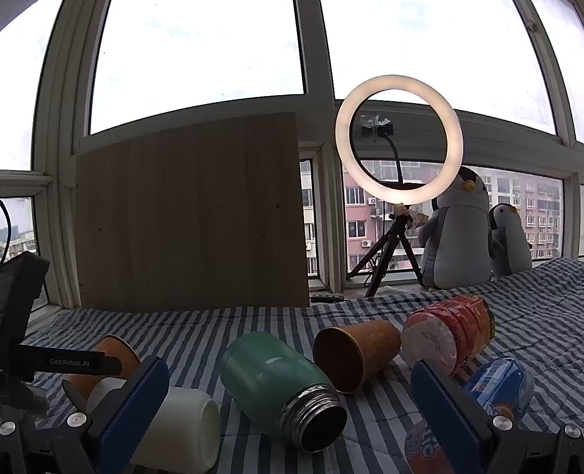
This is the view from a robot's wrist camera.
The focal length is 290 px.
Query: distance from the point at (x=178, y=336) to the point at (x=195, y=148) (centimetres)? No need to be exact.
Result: 38 cm
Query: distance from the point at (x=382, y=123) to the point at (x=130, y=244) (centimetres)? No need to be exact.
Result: 60 cm
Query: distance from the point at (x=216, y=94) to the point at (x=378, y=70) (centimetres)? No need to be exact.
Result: 41 cm
